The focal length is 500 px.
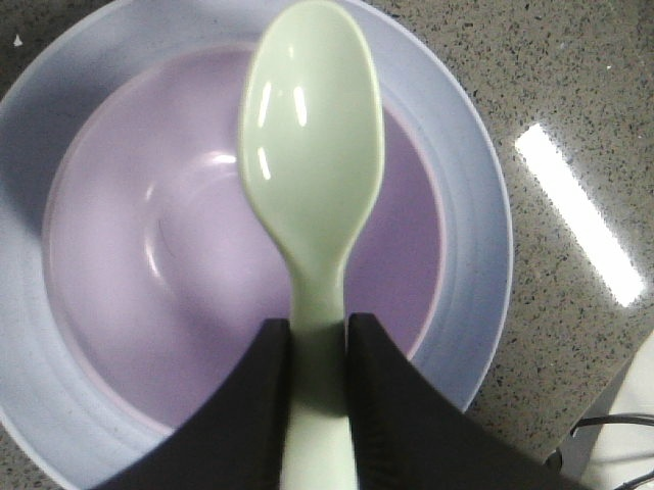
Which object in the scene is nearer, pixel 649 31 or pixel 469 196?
pixel 469 196

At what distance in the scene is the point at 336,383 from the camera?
0.353ft

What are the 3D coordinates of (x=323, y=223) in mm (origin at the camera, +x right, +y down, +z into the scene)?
(2, 0, 116)

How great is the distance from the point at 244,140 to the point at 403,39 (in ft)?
0.436

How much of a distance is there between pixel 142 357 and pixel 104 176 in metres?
0.065

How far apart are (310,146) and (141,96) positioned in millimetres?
79

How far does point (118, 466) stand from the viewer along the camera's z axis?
187 mm

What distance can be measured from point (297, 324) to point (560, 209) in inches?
8.49

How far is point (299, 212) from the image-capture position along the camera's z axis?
0.382 feet

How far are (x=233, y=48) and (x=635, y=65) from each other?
23.0 cm

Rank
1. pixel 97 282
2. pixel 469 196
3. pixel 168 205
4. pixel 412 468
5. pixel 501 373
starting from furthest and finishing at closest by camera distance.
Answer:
pixel 501 373
pixel 469 196
pixel 168 205
pixel 97 282
pixel 412 468

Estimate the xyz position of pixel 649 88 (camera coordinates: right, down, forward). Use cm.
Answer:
(19.0, -7.8, 28.9)

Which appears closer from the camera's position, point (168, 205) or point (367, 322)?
point (367, 322)

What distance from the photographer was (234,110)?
201 mm

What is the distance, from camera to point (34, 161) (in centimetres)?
18.3

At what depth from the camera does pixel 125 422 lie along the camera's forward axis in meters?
0.196

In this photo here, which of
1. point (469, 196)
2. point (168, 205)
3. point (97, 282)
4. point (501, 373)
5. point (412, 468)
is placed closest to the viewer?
point (412, 468)

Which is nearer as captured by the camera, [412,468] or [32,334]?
[412,468]

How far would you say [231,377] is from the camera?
0.089 m

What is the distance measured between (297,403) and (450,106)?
169mm

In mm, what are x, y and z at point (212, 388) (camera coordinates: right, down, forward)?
(-40, 64, 196)

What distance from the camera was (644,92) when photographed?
0.287 metres

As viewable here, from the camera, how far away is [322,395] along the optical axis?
0.106 meters
